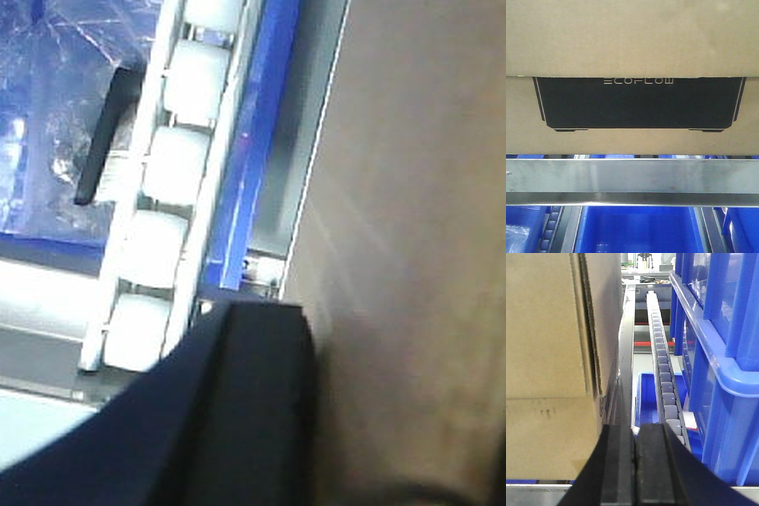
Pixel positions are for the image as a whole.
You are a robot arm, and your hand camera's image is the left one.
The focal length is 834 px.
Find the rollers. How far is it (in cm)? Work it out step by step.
Position in the image: (185, 75)
Edges: (184, 124), (203, 47)
Apparent size = √((203 − 184)² + (124 − 47)²) = 79 px
Actual size ≈ 3.3 cm
Depth = focal length × actual size ÷ apparent size = 834 × 3.3 ÷ 79 = 34.8 cm
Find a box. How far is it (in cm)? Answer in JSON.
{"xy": [452, 159], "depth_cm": 7.6}
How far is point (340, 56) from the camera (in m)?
0.172
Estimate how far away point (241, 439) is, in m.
0.088
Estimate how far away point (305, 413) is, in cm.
9.7
